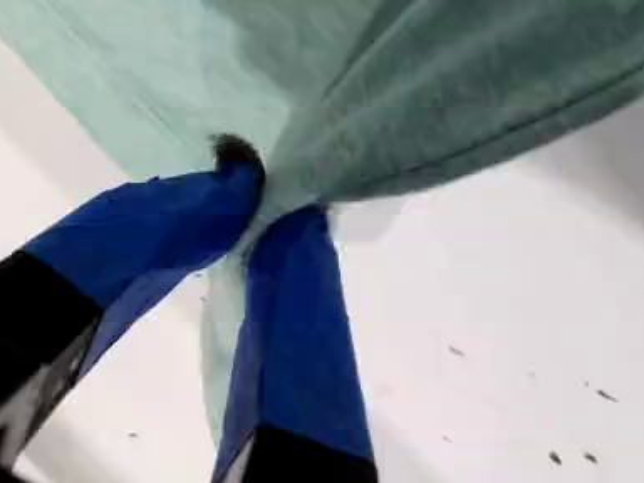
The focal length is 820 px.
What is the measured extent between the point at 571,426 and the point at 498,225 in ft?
0.202

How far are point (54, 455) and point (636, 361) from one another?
0.287 m

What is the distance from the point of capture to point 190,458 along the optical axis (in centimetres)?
32.9

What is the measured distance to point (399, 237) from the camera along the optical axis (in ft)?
0.725

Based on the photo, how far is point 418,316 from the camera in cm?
23.2

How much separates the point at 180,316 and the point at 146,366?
3.9 cm

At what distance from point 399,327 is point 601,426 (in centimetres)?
5.8

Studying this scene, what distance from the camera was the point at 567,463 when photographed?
231 mm

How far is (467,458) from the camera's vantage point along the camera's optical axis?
0.250m

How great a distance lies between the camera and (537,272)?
0.675 feet

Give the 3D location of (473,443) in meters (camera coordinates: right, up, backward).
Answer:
(0.045, -0.060, -0.245)

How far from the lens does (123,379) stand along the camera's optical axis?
0.324 meters

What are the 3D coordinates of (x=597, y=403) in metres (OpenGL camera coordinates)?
(0.070, -0.042, -0.216)

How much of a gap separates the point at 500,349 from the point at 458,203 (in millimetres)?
44

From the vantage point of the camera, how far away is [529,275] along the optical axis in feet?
0.680

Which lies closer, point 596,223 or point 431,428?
point 596,223

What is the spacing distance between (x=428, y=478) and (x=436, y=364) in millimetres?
48

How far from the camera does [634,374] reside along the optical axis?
0.678 feet

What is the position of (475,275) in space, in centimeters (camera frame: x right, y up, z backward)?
(3.9, -0.9, -21.5)
